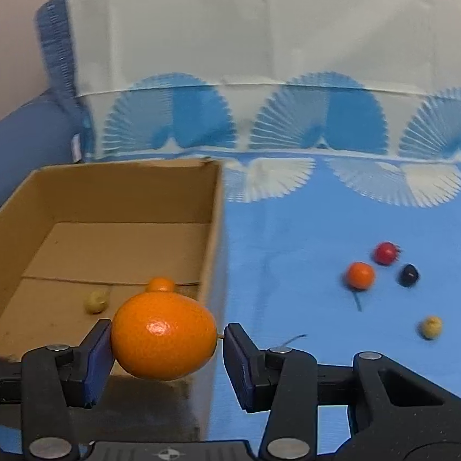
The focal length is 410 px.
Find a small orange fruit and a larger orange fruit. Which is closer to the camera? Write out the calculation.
Small orange fruit: at (361, 274), depth: about 46.5 cm
Larger orange fruit: at (163, 335), depth: about 12.7 cm
Depths: 12.7 < 46.5
Answer: larger orange fruit
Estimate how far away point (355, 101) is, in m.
0.677
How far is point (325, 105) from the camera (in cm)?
69.4
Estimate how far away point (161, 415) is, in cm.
30.6
